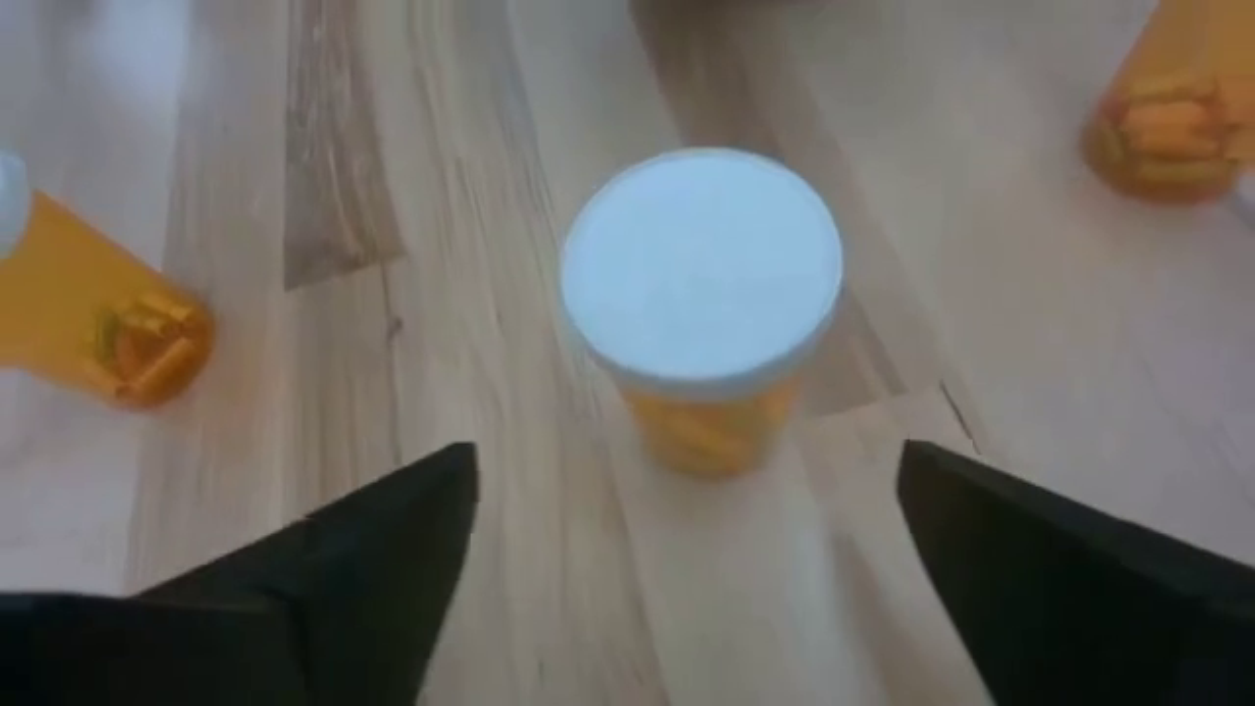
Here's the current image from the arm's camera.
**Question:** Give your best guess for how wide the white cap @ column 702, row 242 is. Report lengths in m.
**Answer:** Close to 0.045 metres.

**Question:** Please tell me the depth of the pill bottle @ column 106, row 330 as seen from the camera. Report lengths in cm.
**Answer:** It's roughly 16.6 centimetres from the lens.

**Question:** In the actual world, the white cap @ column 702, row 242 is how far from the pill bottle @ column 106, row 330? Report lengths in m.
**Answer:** Roughly 0.162 metres in a straight line.

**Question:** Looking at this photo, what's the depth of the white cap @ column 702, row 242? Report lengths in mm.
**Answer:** I'd say 106 millimetres.

